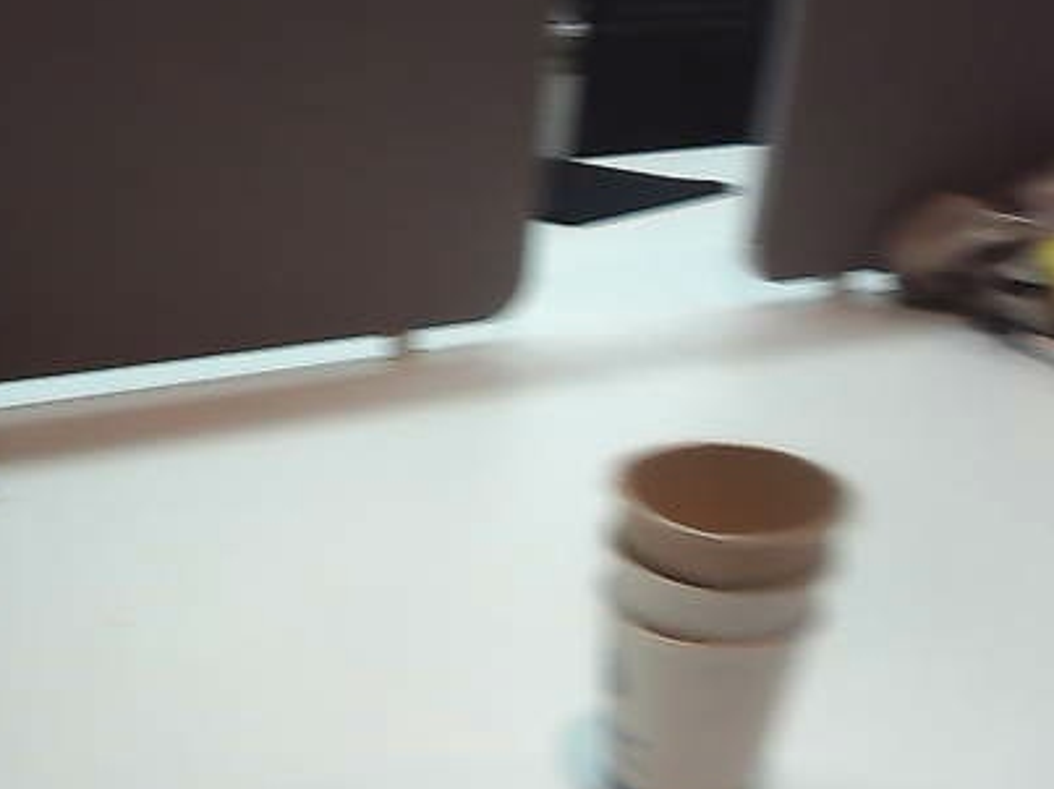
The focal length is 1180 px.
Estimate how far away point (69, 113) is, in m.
0.73
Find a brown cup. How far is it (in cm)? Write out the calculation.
Pixel: (759, 508)
Endpoints: (626, 515), (838, 515)
Apparent size = 838 - 626 = 212 px
Actual size ≈ 6.8 cm
Depth = focal length * actual size / apparent size = 1180 * 6.8 / 212 = 37.8 cm
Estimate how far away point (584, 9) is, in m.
2.35
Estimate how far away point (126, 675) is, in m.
0.51
